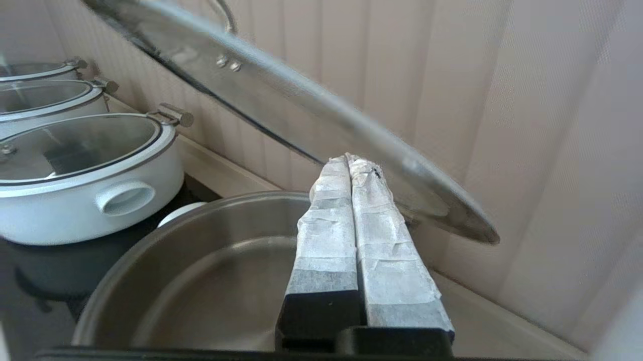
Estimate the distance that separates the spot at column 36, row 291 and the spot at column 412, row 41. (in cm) 56.2 centimeters
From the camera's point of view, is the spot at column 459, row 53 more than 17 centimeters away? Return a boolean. true
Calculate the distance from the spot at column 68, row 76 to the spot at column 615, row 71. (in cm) 126.4 centimeters
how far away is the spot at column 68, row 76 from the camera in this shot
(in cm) 97.6 centimeters
